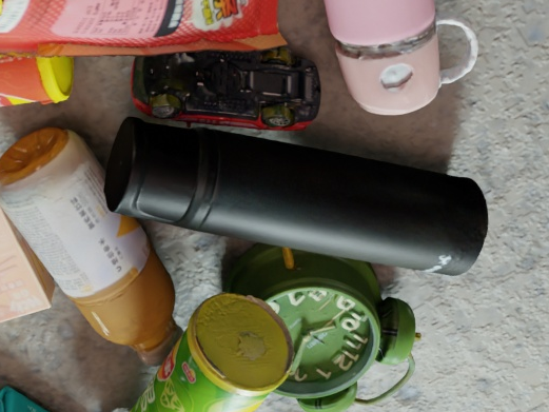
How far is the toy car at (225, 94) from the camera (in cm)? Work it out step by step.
Edge pixels: (131, 88), (321, 88)
True span across the line of sight ~ 12.1 cm
Span in the image = 321 - 131 = 190 px
Focal length ~ 970 px
Distance from the camera = focal length * true span / span in the image = 970 * 12.1 / 190 = 61.8 cm
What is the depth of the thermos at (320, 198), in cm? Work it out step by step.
Edge pixels: (107, 162), (487, 232)
True span across the line of sight ~ 25.2 cm
Span in the image = sqrt((487 - 107)**2 + (232 - 162)**2) = 386 px
Distance from the camera = focal length * true span / span in the image = 970 * 25.2 / 386 = 63.3 cm
